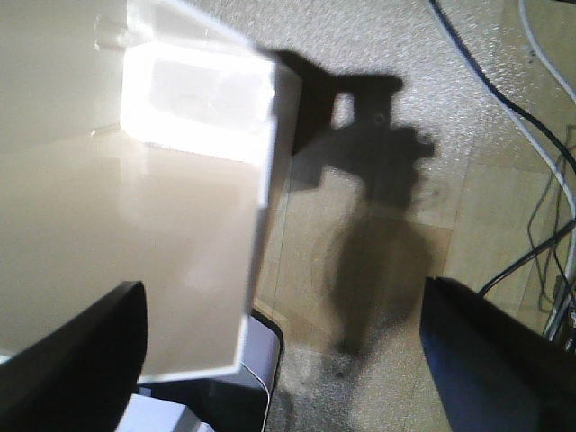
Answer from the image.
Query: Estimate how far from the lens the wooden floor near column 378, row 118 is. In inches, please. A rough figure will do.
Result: 26 in
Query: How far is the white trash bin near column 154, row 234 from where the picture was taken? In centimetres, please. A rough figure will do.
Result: 38 cm
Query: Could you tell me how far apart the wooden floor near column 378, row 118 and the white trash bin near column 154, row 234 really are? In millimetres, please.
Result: 404 mm
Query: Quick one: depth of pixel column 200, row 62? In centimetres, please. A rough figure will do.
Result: 64 cm
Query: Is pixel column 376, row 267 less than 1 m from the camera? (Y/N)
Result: Y
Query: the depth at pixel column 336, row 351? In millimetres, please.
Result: 767 mm
